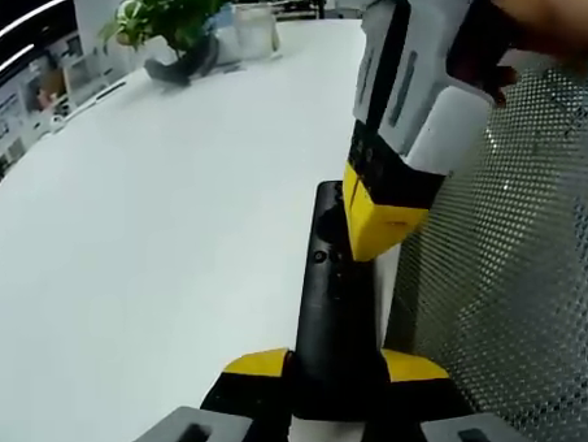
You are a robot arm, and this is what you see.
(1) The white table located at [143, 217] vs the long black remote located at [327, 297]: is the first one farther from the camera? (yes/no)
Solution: Yes
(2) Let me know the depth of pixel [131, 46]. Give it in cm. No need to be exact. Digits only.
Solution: 50
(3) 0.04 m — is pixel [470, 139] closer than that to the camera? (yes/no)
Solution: No
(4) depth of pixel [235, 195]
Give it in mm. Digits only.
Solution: 221
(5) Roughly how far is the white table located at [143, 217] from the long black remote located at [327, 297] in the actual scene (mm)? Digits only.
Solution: 183
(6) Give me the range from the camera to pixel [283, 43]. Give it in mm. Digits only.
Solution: 664
